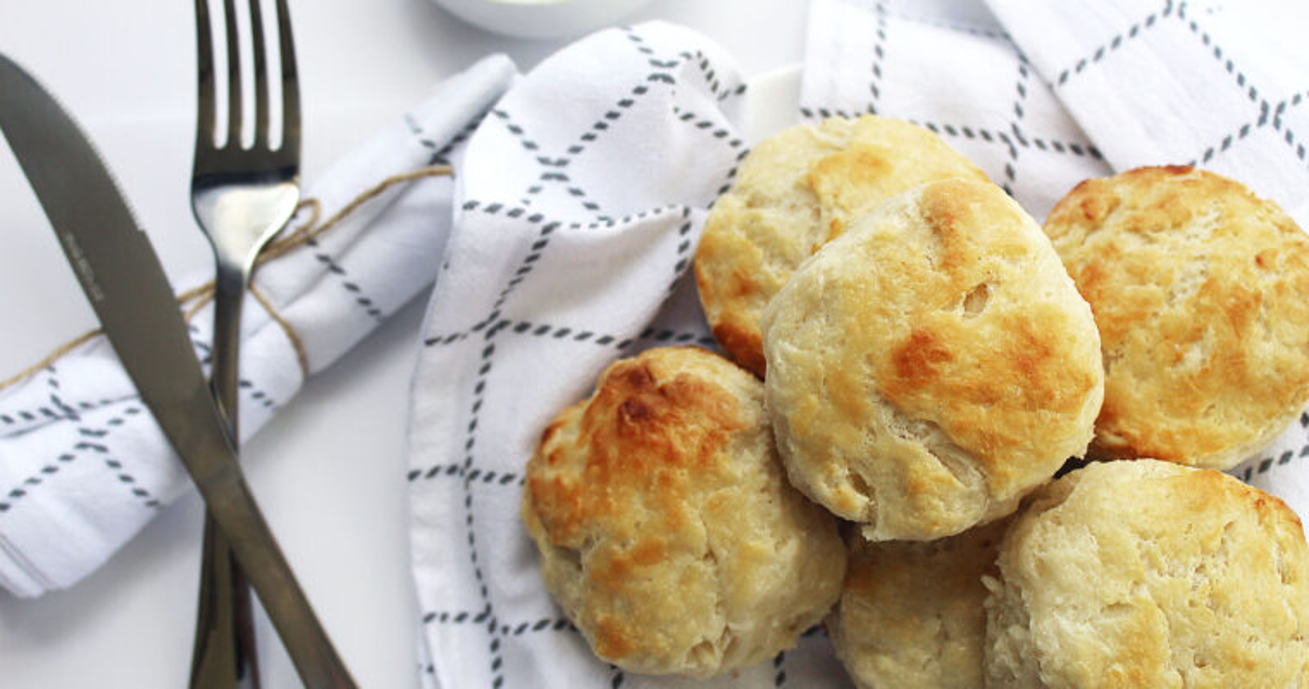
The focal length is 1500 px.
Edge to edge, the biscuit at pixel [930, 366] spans 0.07 metres.
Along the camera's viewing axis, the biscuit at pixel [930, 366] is 0.27 metres out.
